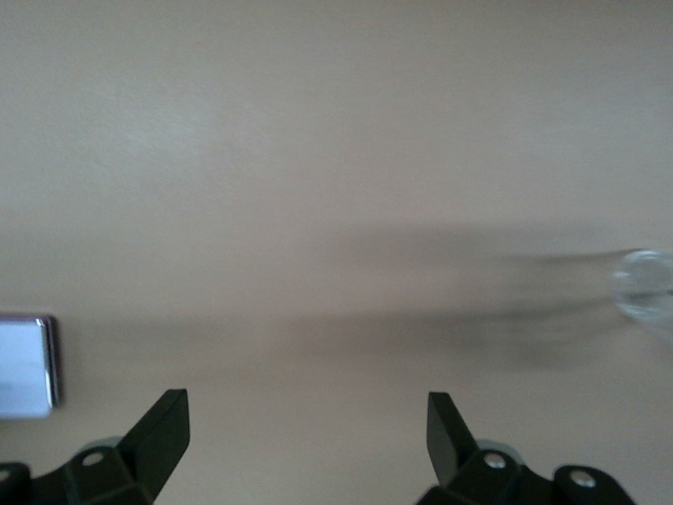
Measure how far point [133, 307] and point [199, 371] are from each other. Report lengths in mm. No need to be exact.
79 millimeters.
Along the viewing direction, how far away is point [199, 371] in mm? No need to be exact.
353 millimeters.
Kindly provide the distance between point [635, 361] and point [453, 296]. Report lengths in mm. No need to be exact.
176 millimeters.
Are the camera and point [327, 487] more than 900 millimeters apart?
No.
From the viewpoint of this shot, is point [133, 307] under 700 millimeters away?
Yes.
